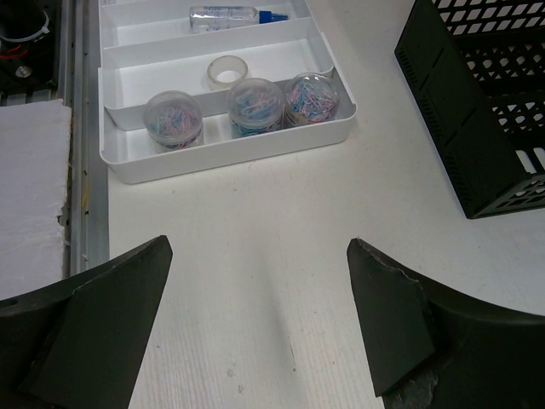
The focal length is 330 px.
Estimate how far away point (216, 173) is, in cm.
36.8
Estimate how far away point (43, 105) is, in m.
0.404
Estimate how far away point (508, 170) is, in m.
0.284
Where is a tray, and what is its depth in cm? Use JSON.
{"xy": [152, 55], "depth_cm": 42.1}
